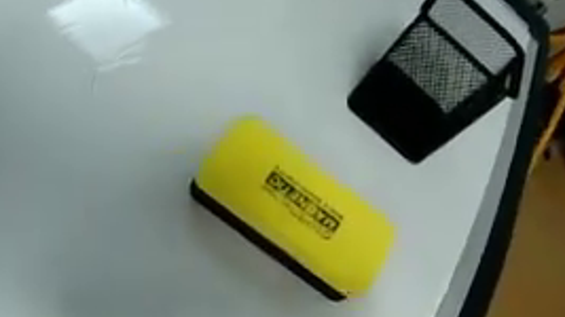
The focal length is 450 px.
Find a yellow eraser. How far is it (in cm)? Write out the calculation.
Location: (257, 180)
Edges: (213, 148), (377, 271)
Span in pixels = √((377 − 213)² + (271 − 148)²) = 205 px
True span ≈ 10.8 cm
Depth = focal length × true span ÷ span in pixels = 450 × 10.8 ÷ 205 = 23.7 cm
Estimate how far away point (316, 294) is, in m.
0.242
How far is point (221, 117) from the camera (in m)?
0.268
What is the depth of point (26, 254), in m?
0.196
